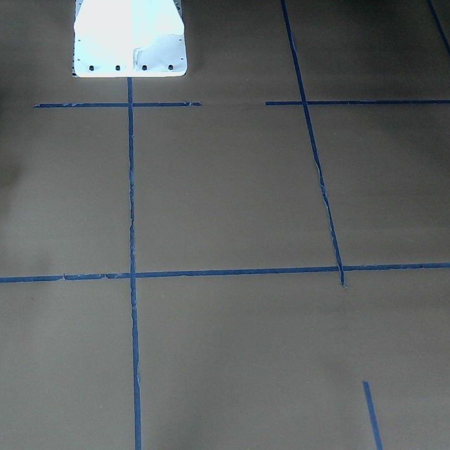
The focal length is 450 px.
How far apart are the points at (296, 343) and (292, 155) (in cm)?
40.1
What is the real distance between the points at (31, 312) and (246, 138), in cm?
56.8
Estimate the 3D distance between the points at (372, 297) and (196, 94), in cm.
56.6
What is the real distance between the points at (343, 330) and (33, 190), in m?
0.650
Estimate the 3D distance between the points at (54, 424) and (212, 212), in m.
0.475
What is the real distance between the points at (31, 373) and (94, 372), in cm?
10.5
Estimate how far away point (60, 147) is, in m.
0.942
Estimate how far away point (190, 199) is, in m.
0.902
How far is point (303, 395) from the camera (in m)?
0.761
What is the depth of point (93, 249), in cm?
85.1
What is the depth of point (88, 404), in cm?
74.2
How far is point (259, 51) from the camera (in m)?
1.077
